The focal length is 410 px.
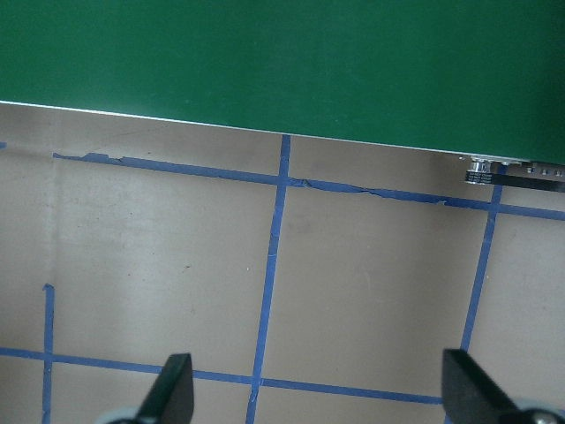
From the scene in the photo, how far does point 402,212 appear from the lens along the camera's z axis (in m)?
0.460

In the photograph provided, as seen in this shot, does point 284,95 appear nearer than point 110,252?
Yes

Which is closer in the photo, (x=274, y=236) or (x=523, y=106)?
(x=523, y=106)

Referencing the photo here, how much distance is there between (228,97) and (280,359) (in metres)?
0.305

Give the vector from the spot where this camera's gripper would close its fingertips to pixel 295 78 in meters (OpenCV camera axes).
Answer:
(-0.002, -0.177, 0.205)

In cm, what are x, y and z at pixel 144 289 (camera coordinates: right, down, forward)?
(-16.1, 8.9, 47.3)

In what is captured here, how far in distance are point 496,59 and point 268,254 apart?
0.968ft

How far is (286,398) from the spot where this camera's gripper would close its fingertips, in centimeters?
37.5

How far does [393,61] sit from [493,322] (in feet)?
1.066

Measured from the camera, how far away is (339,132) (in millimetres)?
371

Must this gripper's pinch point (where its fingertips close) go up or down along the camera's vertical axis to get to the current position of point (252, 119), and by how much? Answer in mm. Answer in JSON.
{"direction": "up", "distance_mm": 141}

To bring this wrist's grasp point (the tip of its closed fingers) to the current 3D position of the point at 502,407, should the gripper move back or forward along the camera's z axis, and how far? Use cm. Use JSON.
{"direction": "back", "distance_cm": 5.1}

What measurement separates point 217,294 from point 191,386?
0.334m

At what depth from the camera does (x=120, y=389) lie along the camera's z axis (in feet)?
1.616

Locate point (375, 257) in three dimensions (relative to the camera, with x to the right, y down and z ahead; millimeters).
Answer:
(104, 52, 468)

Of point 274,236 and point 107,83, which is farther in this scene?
point 274,236

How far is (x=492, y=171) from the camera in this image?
406 mm

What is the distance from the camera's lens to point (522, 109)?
0.370 m

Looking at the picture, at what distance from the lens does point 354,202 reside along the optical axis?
1.502 feet

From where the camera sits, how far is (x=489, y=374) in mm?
493

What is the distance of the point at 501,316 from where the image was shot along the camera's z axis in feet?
1.576

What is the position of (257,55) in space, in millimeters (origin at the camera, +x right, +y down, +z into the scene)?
(-24, -139, 363)

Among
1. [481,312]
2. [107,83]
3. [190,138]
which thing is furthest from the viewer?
[481,312]

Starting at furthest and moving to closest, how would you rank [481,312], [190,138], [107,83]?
[481,312]
[190,138]
[107,83]

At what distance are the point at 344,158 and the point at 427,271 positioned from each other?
6.38 inches

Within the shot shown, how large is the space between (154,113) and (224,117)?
6.3 cm

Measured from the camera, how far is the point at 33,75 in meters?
0.362
